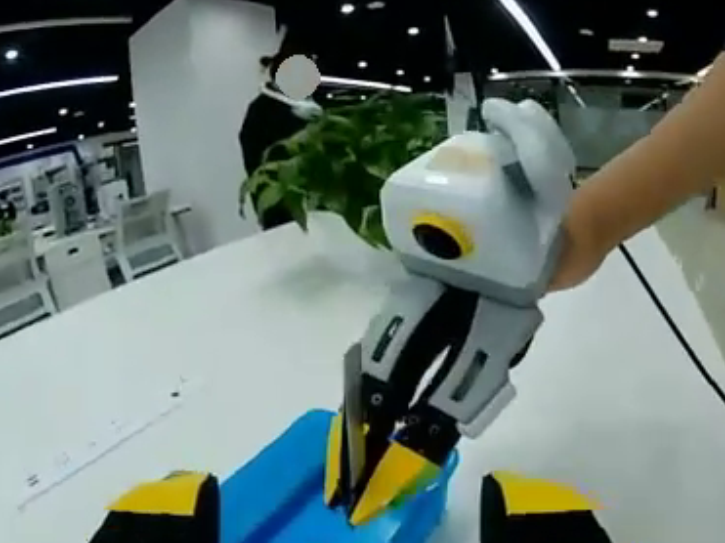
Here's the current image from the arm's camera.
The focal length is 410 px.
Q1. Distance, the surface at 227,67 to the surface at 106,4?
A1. My estimate is 54.8 in.

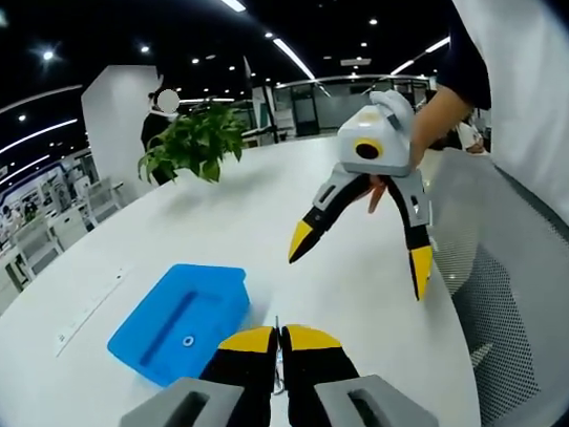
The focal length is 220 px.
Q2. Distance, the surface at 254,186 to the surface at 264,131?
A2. My estimate is 56.5 in.

